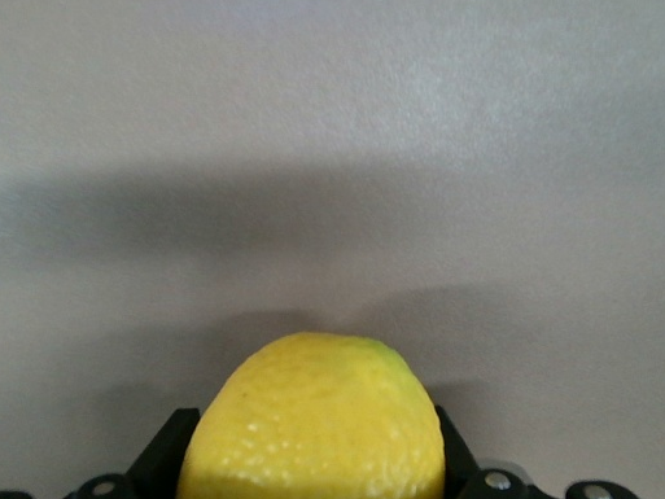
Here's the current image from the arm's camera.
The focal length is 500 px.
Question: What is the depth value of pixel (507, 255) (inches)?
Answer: 5.9 inches

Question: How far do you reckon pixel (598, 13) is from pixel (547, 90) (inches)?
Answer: 1.0 inches

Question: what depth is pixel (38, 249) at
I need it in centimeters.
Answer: 15.2 centimeters

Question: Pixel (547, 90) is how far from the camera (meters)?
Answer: 0.141 meters

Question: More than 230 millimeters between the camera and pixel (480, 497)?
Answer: no

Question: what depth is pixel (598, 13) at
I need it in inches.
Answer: 5.4 inches

